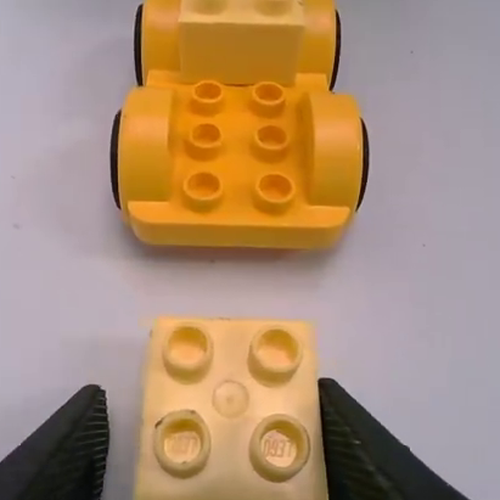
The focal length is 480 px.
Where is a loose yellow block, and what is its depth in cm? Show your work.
Pixel: (229, 481)
Edge pixels: (141, 420), (319, 420)
Size in the image = 319 - 141 = 178 px
Actual size ~ 3.1 cm
Depth = focal length * actual size / size in the image = 480 * 3.1 / 178 = 8.4 cm
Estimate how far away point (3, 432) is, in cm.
10.0
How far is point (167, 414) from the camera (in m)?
0.08
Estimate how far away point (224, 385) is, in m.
0.09
